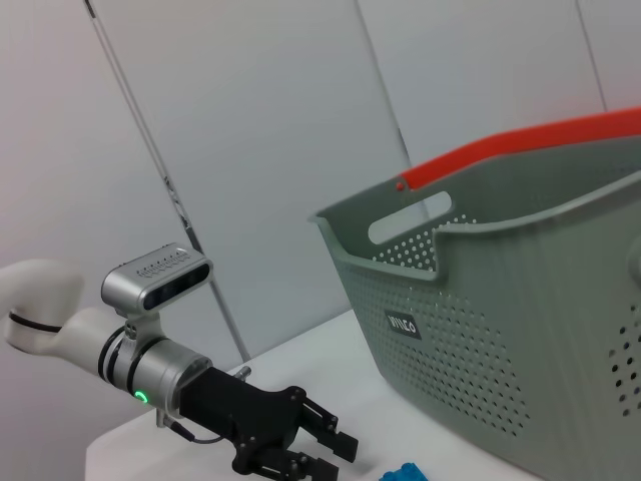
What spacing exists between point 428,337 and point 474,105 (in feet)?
1.306

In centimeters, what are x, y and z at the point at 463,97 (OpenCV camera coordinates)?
(17.5, -18.5, 78.2)

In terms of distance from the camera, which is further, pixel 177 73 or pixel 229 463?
pixel 177 73

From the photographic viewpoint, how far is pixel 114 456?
759mm

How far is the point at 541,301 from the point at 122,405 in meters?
0.694

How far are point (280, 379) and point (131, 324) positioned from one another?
29.8cm

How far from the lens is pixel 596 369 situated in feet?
1.163

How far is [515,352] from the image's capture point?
1.230 feet

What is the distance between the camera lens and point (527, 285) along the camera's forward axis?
1.134 feet

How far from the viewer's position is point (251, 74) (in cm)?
86.4

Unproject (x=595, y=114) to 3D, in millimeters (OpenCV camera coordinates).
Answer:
(251, -119, 572)

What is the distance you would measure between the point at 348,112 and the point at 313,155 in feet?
0.275

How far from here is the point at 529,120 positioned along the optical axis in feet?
2.279

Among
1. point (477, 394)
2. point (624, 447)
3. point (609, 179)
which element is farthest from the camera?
point (609, 179)

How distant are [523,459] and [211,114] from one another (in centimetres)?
61.9

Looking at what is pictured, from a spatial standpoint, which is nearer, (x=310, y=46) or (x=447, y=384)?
(x=447, y=384)

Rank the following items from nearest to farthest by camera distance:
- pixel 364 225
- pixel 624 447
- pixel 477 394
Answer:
pixel 624 447 → pixel 477 394 → pixel 364 225

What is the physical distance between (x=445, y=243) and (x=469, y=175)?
13.68 inches

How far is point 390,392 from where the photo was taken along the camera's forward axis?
0.635m

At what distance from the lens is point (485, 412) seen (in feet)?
1.449

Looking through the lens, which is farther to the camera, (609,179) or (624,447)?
(609,179)

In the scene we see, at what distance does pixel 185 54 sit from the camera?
0.834 meters

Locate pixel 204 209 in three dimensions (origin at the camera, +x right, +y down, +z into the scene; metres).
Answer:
(-0.175, -0.046, 0.870)
